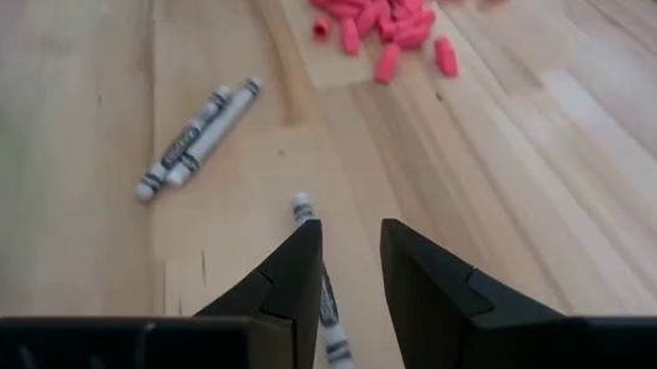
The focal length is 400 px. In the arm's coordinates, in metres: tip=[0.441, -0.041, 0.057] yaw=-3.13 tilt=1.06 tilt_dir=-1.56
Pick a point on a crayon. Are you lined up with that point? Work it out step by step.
Crayon: at (151, 182)
Spot straight below the gripper: (344, 316)
Gap right in the picture: about -0.089 m
Gap up in the picture: about 0.060 m
Picture right, in the arm's axes = (cos(yaw), sin(yaw)) = (cos(-3.13), sin(-3.13)) = (-1.000, -0.012)
Picture up, in the arm's axes = (-sin(yaw), cos(yaw)) = (0.012, -1.000)
Move = gap right * picture right + gap up * picture up = -0.089 * (-1.000, -0.012) + 0.060 * (0.012, -1.000) = (0.090, -0.059) m
Goal = tip + move = (0.441, -0.041) + (0.090, -0.059) = (0.531, -0.100) m
Length of the move = sqrt(0.090^2 + (-0.059)^2) = 0.108 m
Lined up (within 0.02 m)? 0.108 >= 0.02, so no
